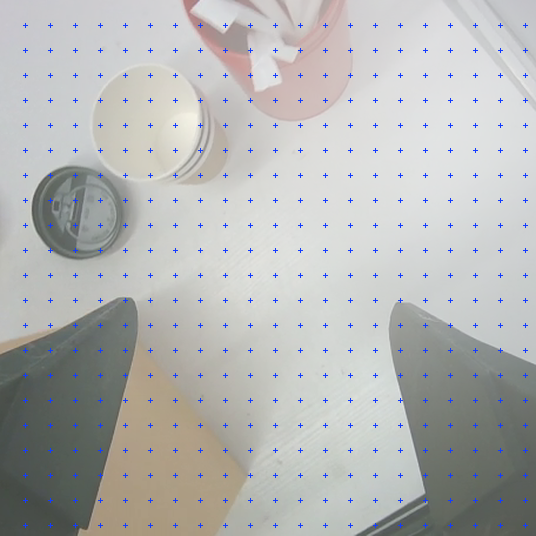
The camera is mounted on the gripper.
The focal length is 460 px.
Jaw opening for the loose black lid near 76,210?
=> 94 mm
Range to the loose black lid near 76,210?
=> 461 mm
